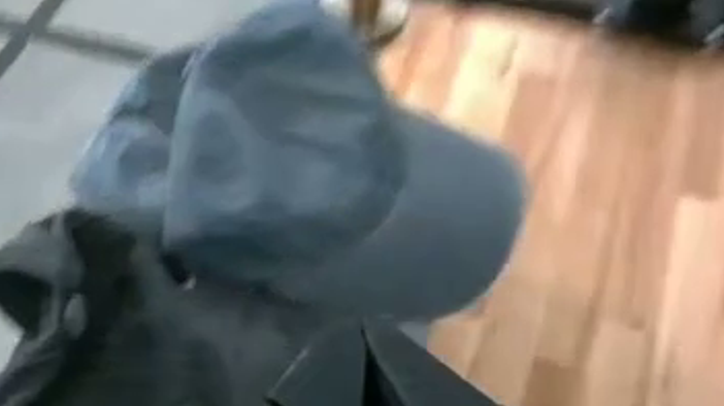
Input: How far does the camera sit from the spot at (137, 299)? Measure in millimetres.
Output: Roughly 338 millimetres.
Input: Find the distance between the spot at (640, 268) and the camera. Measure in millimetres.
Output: Roughly 583 millimetres.
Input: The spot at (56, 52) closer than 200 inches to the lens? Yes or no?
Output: Yes.
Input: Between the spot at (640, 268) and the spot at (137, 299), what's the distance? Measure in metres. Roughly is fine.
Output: Roughly 0.43 metres.
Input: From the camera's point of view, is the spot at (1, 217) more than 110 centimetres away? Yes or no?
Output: Yes.
